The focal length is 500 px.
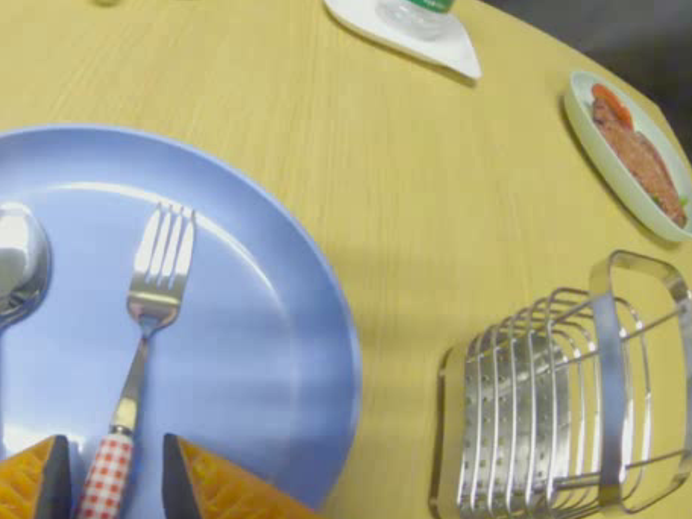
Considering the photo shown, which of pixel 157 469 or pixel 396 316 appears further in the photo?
pixel 396 316

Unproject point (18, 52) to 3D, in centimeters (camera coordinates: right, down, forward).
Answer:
(-18.8, -15.2, 23.3)

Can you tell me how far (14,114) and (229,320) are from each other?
0.172 metres

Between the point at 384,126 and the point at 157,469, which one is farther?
the point at 384,126

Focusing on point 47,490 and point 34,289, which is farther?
point 34,289

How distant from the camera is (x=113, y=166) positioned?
19.9 cm

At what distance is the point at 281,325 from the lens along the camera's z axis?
19.9 cm

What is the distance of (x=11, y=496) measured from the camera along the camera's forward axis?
0.286ft

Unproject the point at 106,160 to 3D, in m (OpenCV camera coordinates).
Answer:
(-0.103, -0.052, 0.197)

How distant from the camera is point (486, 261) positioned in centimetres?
28.5

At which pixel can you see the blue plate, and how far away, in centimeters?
(272, 320), 19.9 centimeters

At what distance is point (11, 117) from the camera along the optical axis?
20.7cm

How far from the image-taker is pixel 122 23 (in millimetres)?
279

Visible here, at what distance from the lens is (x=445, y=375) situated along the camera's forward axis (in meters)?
0.232

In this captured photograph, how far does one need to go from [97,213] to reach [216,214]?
52mm

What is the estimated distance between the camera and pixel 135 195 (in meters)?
0.202

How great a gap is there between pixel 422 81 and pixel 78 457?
0.357 metres

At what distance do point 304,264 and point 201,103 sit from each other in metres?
0.134

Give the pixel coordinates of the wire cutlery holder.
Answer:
[569,404]
